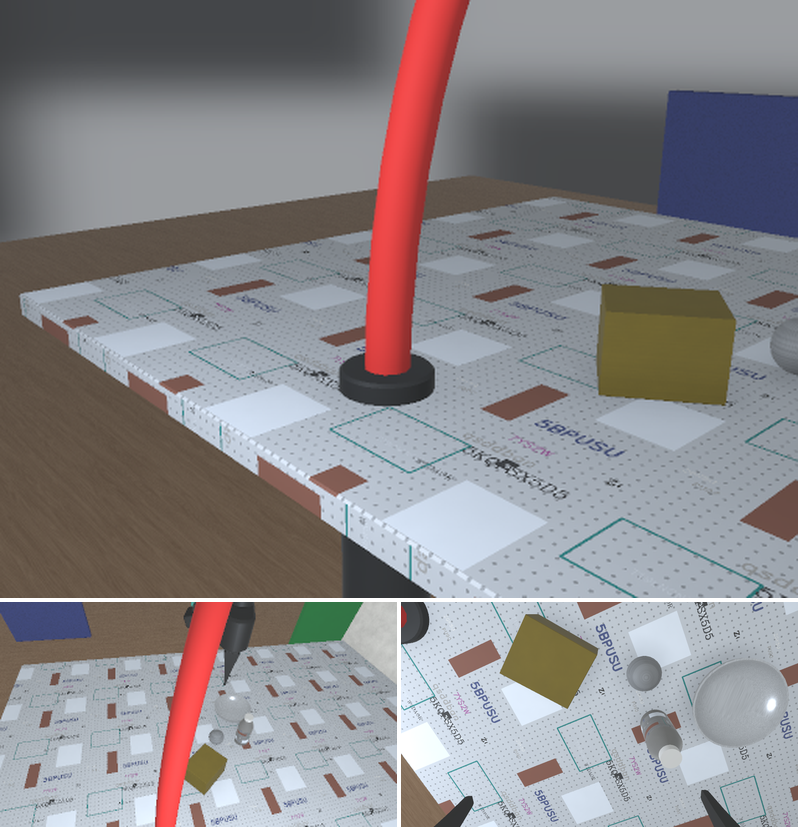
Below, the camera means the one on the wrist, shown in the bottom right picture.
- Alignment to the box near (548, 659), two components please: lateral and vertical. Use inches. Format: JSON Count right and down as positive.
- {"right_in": -2.7, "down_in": -0.4}
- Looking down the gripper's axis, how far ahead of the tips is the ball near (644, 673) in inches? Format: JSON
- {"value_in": 12.7}
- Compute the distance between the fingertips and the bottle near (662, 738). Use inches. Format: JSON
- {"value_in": 11.9}
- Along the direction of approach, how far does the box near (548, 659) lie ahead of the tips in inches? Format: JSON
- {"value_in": 11.7}
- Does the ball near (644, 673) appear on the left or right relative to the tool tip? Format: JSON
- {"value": "right"}
